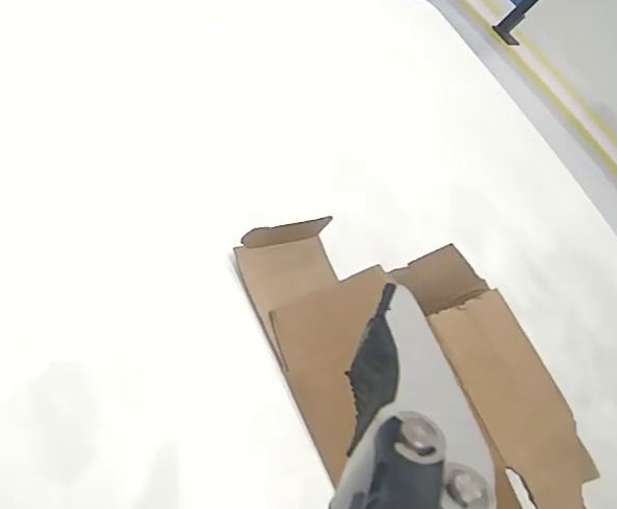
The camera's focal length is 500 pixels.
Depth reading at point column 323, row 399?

The camera is 0.293 m from point column 323, row 399.

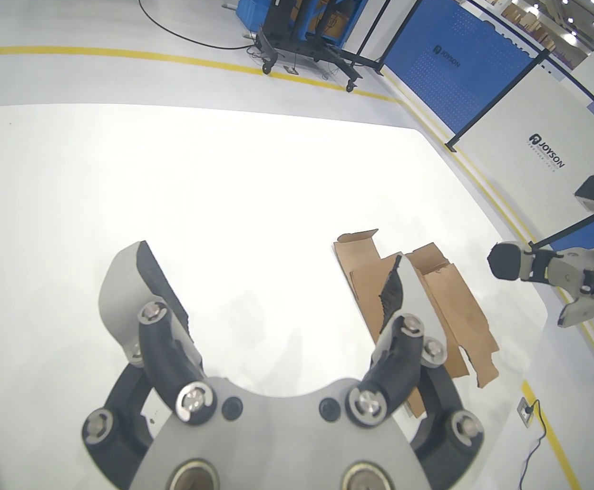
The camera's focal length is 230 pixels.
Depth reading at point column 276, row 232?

The camera is 0.281 m from point column 276, row 232.

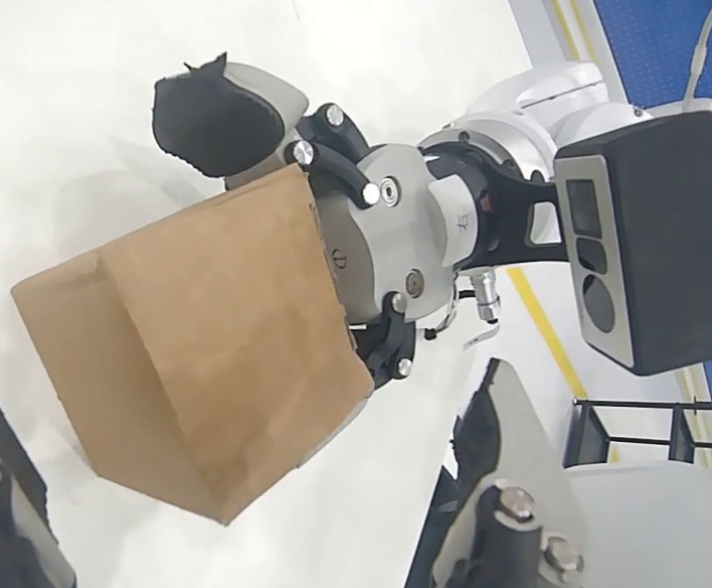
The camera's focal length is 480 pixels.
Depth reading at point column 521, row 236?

The camera is 0.240 m from point column 521, row 236.

